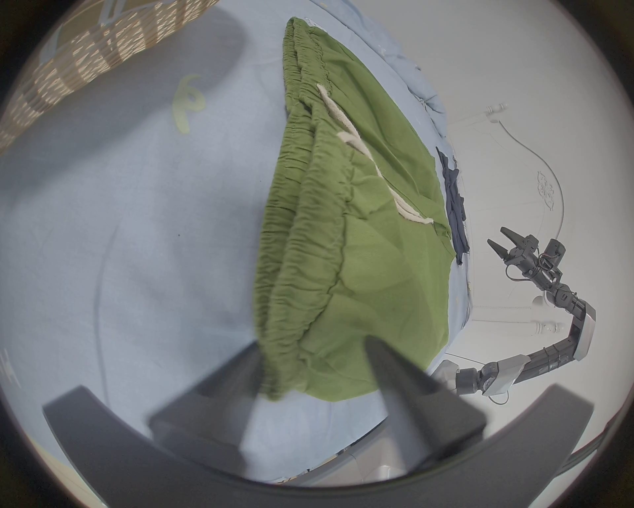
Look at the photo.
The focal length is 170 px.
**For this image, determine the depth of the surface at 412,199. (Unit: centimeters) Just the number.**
20.7

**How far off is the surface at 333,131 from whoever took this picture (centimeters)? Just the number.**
10.6

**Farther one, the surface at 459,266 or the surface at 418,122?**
surface at 459,266

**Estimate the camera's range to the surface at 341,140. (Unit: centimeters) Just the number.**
10.7

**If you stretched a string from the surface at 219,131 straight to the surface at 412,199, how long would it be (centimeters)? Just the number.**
22.5

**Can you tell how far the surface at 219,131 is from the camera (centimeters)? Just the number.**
8.3

